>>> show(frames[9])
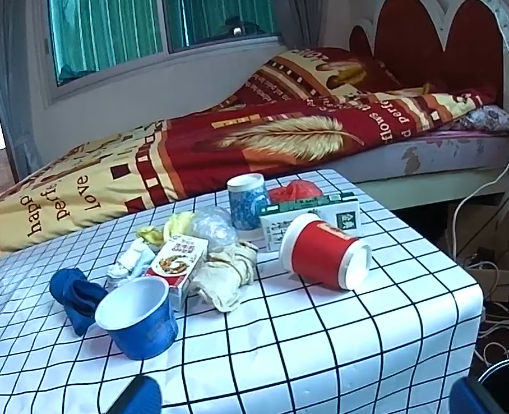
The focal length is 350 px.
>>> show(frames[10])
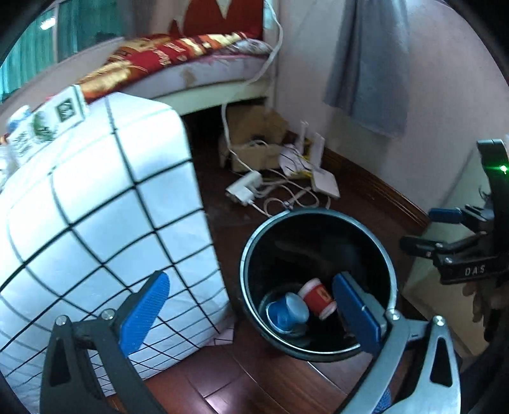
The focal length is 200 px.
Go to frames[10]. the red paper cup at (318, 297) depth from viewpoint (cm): 35
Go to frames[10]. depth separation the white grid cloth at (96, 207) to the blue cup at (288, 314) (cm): 23
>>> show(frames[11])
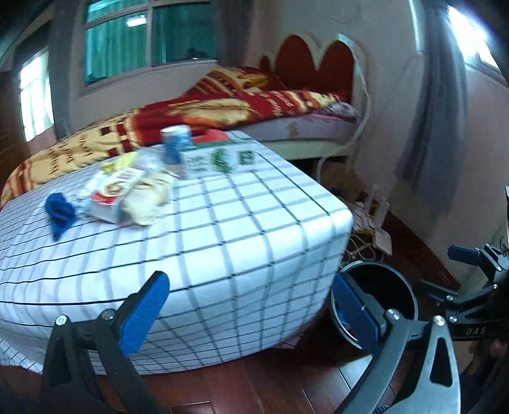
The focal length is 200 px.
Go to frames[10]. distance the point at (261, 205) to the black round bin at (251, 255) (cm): 42
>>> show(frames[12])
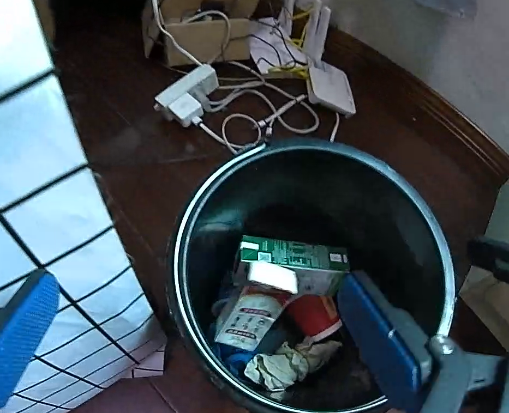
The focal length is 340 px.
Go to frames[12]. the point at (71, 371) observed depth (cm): 20
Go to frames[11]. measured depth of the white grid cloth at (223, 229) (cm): 22
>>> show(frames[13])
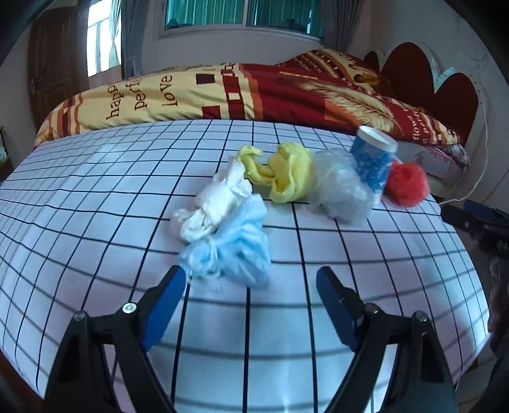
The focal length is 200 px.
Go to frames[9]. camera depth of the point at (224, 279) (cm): 36
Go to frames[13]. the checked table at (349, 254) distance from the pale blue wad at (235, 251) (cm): 11
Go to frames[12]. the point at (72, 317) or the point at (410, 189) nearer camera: point at (72, 317)
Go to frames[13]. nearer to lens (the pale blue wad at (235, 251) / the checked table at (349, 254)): pale blue wad
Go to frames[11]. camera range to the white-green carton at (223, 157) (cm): 32
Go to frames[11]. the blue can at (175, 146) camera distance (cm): 33
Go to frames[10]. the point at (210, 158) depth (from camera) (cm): 90
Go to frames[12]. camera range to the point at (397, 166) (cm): 65
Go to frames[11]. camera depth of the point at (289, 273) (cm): 24
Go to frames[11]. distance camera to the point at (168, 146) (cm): 33
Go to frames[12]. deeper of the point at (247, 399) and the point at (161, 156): point at (161, 156)
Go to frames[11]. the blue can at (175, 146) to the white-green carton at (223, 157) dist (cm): 10
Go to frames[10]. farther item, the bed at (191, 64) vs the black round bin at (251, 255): bed
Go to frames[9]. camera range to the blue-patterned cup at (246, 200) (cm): 48
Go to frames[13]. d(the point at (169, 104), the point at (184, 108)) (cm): 5
